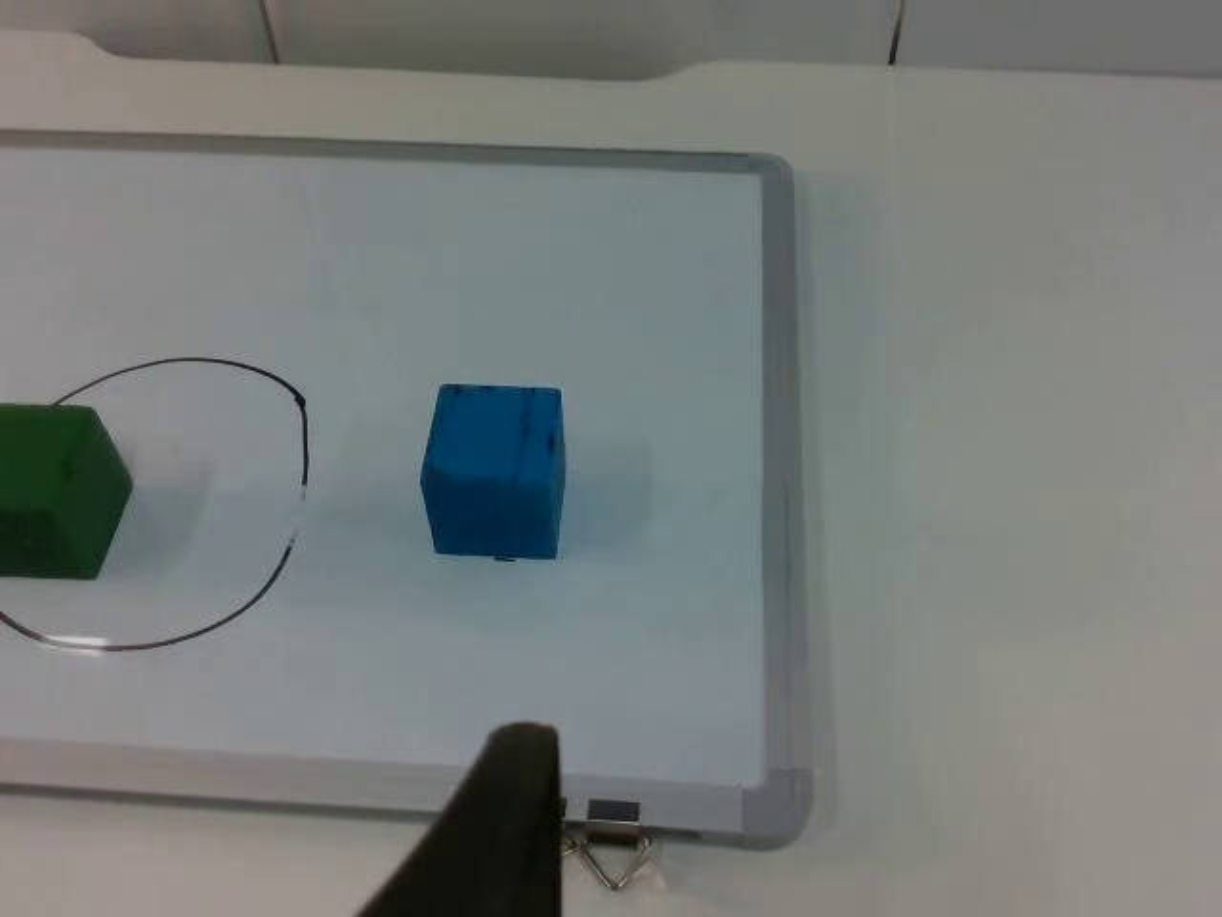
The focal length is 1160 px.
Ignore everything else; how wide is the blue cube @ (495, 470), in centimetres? 5.5 centimetres
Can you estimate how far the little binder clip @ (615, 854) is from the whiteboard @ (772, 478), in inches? 7.0 inches
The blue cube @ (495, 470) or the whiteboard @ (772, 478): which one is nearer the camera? The blue cube
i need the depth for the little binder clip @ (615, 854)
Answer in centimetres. 40.1 centimetres
